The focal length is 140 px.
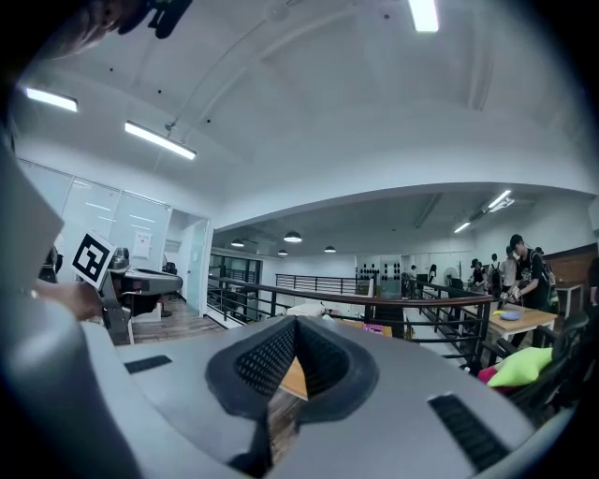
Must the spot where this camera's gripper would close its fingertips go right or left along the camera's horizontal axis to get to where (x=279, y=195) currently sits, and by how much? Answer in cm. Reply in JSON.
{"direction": "left", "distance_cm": 30.7}

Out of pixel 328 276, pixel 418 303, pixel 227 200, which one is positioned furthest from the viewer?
pixel 328 276

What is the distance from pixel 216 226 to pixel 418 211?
19.937ft

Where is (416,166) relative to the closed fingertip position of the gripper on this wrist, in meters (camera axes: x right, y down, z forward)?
(1.288, -0.926, 1.062)

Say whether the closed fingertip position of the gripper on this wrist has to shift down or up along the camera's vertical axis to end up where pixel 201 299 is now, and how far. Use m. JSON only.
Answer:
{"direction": "down", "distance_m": 1.181}

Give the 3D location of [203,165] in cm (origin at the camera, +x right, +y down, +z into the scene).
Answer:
(-209.7, -176.6, 251.0)

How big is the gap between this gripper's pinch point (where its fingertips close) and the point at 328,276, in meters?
6.57

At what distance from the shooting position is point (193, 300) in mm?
2881

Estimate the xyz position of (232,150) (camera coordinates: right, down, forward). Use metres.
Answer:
(-1.311, -1.879, 2.324)

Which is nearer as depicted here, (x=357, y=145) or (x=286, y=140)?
(x=357, y=145)

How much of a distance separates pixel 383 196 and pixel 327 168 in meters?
0.83

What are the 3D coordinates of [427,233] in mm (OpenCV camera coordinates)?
(4777, -452, 4208)

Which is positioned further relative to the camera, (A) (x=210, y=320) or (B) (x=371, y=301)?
(A) (x=210, y=320)

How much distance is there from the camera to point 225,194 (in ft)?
10.60

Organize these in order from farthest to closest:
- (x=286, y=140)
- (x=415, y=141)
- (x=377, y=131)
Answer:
1. (x=286, y=140)
2. (x=377, y=131)
3. (x=415, y=141)

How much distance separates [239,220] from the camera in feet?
8.65

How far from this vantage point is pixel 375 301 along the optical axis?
1.26 meters

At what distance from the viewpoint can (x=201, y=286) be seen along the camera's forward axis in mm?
2763

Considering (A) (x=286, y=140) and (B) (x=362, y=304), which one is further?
(A) (x=286, y=140)

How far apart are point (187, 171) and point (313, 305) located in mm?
3708

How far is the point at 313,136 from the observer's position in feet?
6.62

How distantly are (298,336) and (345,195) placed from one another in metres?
1.69

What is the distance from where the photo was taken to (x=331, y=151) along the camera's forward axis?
179.1 centimetres

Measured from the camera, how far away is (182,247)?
13.479 ft

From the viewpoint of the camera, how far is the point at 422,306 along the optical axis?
3.314 feet

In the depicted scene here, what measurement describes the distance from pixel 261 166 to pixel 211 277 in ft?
8.87

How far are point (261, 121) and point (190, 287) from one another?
4027 mm
